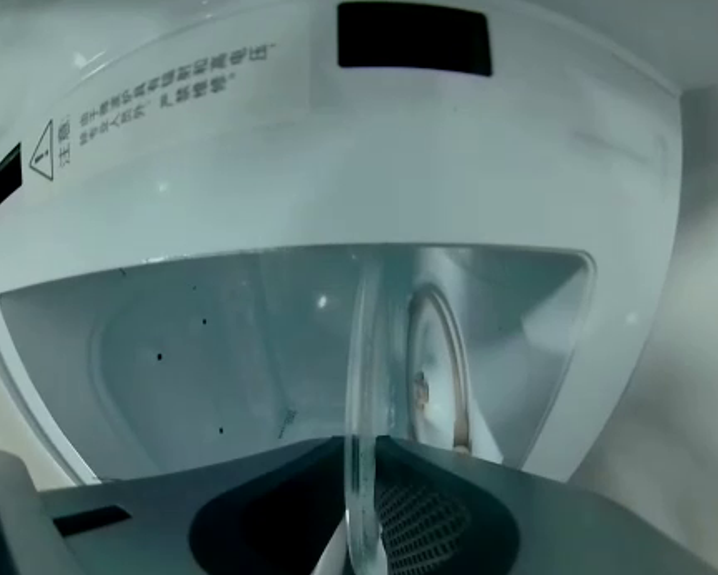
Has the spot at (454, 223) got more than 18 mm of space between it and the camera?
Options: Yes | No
Yes

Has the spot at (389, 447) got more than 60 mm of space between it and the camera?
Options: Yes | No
Yes

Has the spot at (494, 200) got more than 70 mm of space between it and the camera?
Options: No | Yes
No

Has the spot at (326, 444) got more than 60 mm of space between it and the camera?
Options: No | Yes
Yes

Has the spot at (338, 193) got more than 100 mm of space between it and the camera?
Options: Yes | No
No

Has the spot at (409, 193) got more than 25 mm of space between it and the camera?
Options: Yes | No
Yes

